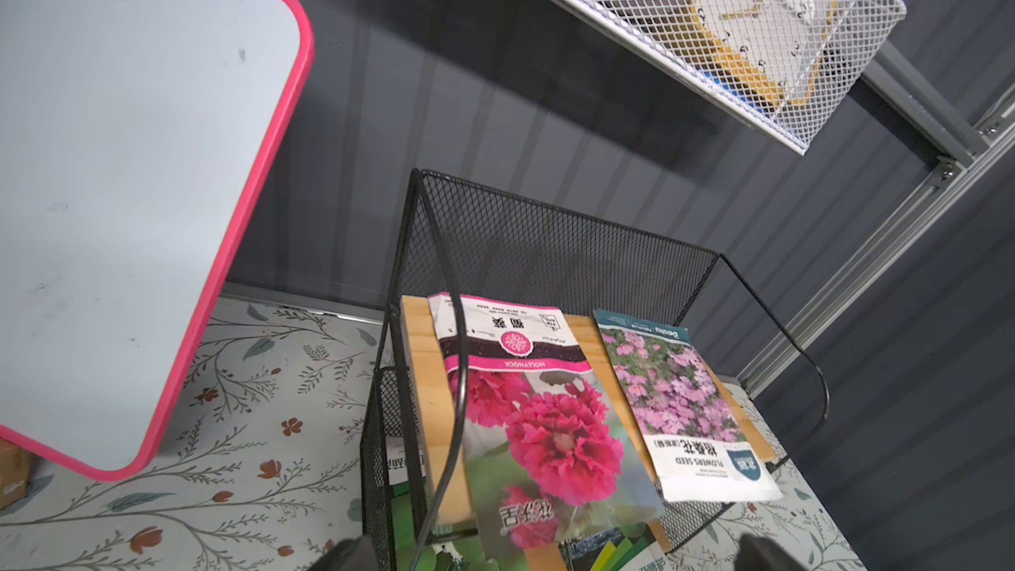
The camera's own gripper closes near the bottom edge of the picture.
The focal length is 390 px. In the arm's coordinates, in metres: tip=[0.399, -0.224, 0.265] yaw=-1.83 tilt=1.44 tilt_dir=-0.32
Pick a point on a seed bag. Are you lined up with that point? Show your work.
Seed bag: pixel (547, 436)
Going straight down, the gripper lands: below the image
Error right in the image ~ 0.031 m
Error up in the image ~ 0.105 m
Image right, in the arm's axes = (cos(yaw), sin(yaw)) = (cos(-1.83), sin(-1.83)) = (-0.256, -0.967)
Image up, in the arm's axes = (-sin(yaw), cos(yaw)) = (0.967, -0.256)
Move = error right * image right + error up * image up = 0.031 * (-0.256, -0.967) + 0.105 * (0.967, -0.256) = (0.094, -0.057) m
New position = tip + move = (0.399, -0.224) + (0.094, -0.057) = (0.493, -0.281) m
Distance to move = sqrt(0.094**2 + (-0.057)**2) = 0.110 m
Lined up (within 0.02 m)? 0.110 >= 0.02, so no
